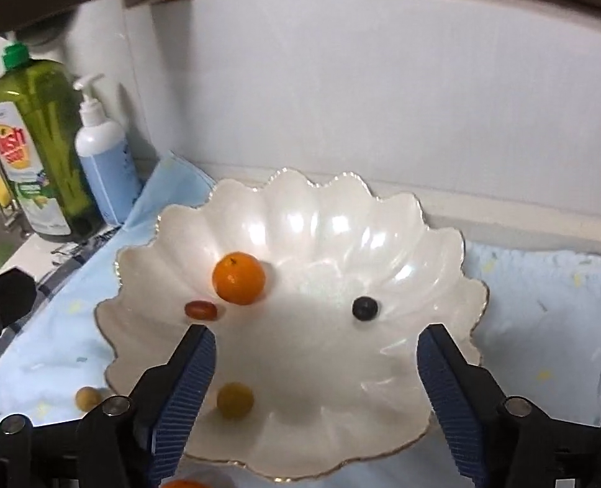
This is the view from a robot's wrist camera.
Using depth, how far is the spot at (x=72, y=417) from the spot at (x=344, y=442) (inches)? 8.5
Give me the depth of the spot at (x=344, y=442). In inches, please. 8.4
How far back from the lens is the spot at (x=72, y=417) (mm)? 250
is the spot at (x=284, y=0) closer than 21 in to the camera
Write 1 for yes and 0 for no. 1
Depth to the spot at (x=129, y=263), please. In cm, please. 29.9
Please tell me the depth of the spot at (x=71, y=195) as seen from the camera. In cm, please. 38.9
